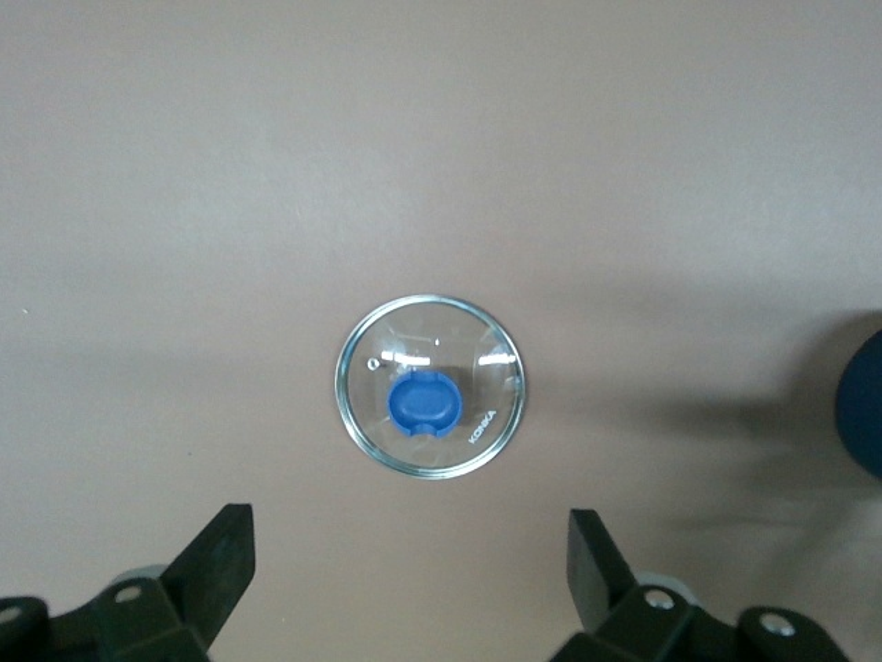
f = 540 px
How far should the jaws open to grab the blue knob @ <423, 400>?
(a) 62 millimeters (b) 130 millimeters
(a)
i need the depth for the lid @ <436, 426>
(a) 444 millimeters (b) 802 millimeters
(a)
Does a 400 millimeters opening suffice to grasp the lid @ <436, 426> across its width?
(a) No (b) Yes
(b)
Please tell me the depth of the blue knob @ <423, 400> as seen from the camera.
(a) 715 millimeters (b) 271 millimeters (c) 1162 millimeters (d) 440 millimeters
(d)
